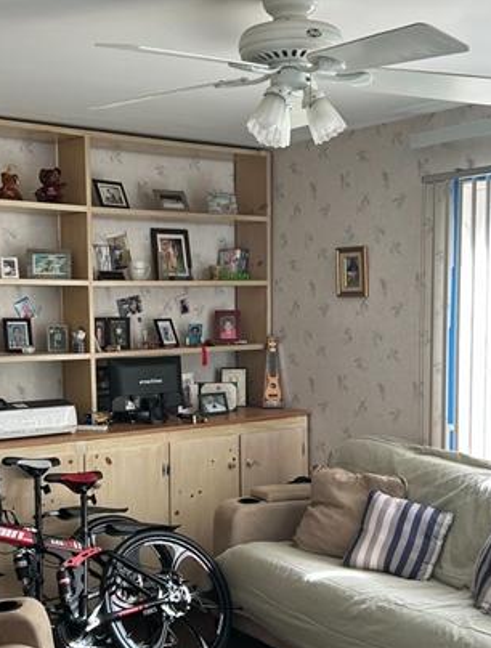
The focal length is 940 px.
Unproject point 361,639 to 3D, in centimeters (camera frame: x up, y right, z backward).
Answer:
(-119, 44, -349)

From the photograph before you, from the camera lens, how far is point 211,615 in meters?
4.49

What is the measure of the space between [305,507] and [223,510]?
41 cm

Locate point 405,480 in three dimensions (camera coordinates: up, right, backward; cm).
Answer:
(-72, 74, -434)

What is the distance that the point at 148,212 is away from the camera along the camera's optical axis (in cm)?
516

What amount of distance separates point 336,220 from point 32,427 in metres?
1.99

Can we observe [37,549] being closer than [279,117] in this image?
No

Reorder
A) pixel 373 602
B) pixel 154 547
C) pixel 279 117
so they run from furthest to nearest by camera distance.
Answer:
pixel 154 547 > pixel 373 602 > pixel 279 117

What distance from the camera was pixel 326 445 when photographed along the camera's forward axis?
5.37 m

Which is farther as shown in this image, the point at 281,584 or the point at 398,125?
the point at 398,125

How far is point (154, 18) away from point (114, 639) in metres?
2.49

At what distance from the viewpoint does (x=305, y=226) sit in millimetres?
5407

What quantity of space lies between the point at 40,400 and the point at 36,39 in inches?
88.1

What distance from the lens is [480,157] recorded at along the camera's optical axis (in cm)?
446

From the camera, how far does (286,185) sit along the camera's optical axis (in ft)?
18.2

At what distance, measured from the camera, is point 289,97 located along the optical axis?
119 inches

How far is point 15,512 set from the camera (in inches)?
172

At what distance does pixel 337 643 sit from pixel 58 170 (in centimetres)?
276

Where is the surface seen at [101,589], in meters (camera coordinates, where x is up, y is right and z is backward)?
(-1.14, -0.62, -3.97)

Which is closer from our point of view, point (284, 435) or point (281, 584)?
point (281, 584)

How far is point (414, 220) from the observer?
4773mm

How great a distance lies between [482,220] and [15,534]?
2.52 m

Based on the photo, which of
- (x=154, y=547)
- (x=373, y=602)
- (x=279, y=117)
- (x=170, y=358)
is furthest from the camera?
(x=170, y=358)
